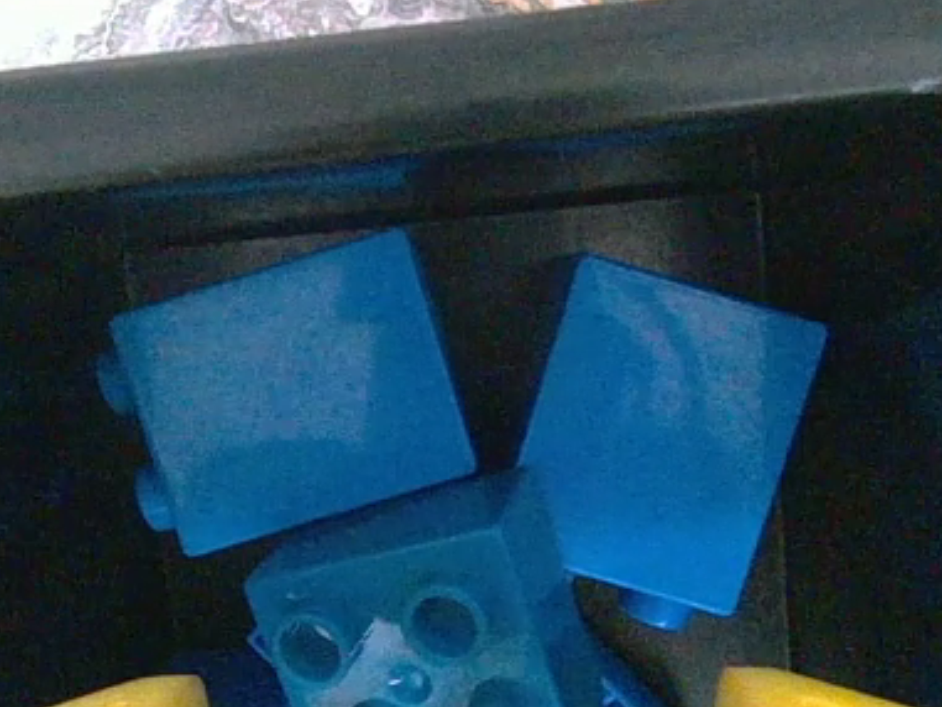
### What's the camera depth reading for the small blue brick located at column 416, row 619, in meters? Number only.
0.104

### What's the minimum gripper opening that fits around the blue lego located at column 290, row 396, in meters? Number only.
0.038

